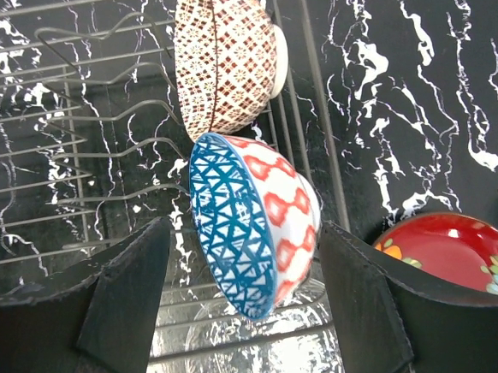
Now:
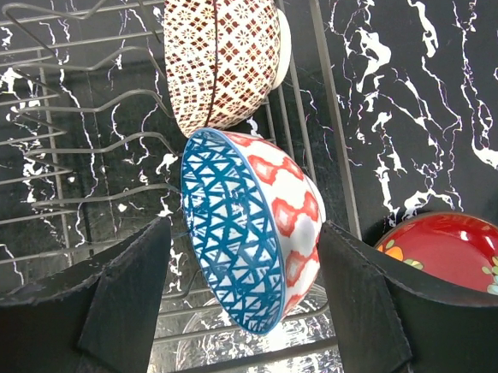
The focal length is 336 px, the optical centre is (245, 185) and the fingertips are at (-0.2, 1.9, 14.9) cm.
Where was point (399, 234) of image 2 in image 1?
[396, 233]
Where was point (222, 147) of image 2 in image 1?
[225, 151]
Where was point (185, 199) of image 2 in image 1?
[193, 199]
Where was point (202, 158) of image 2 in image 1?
[207, 161]
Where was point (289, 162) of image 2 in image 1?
[282, 161]
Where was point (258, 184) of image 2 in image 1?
[252, 180]
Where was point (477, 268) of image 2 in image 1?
[476, 267]
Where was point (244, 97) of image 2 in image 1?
[243, 105]
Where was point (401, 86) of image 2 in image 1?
[398, 93]
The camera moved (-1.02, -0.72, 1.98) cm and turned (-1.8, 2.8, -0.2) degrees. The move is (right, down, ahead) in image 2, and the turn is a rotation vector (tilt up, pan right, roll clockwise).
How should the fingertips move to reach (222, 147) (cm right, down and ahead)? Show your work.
In image 1: (225, 151)
Lens distortion: small
Corrected for the turn = (225, 151) rotated by (1.8, -2.8, 0.2) degrees = (208, 140)
Parallax in x = 208 - 222 = -14 px
Pixels from centre = 208 - 245 = -37 px
Depth = (focal length * move right - pixels from centre * move ahead) / parallax = (336 * (-1.02) - (-37) * 1.98) / (-14) = (-342.72 - (-73.26)) / (-14) = -269.46 / (-14) = 19.2 cm
Right of the camera = (x - centre x) * depth / focal length = (222 - 245) * 19.2 / 336 = -1.3 cm
Down from the camera = (y - centre y) * depth / focal length = (147 - 185) * 19.2 / 336 = -2.2 cm
Offset = (right, down, depth) - fingertips = (-1.3, -2.2, 19.2) - (-0.2, 1.9, 14.9) = (-1.1, -4.1, 4.3) cm
Between the fingers? no
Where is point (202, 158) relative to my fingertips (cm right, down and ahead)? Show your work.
In image 1: (207, 161)
Lens distortion: small, but the parallax is too slight for a reliable depth
Estimated depth: about 21.3 cm
Right of the camera = (x - centre x) * depth / focal length = (202 - 245) * 21.3 / 336 = -2.7 cm
Down from the camera = (y - centre y) * depth / focal length = (158 - 185) * 21.3 / 336 = -1.7 cm
Offset = (right, down, depth) - fingertips = (-2.7, -1.7, 21.3) - (-0.2, 1.9, 14.9) = (-2.5, -3.6, 6.4) cm
Between the fingers? no
